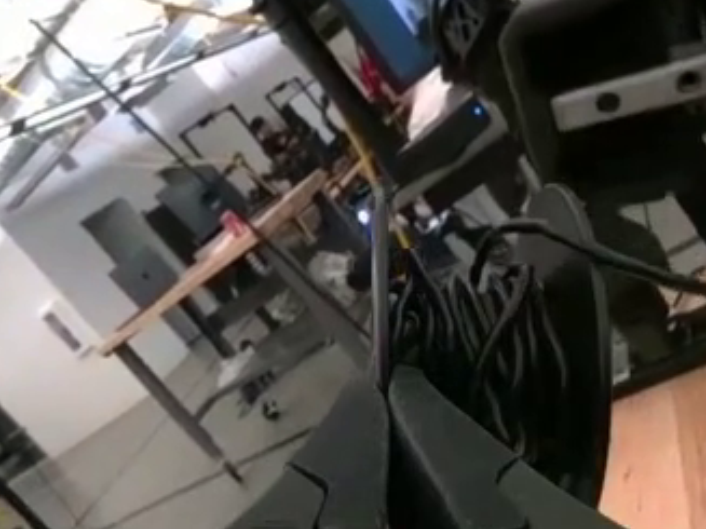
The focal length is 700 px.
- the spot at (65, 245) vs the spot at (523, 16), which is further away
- the spot at (65, 245)
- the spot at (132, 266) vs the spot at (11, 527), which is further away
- the spot at (132, 266)
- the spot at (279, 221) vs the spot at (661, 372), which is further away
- the spot at (279, 221)
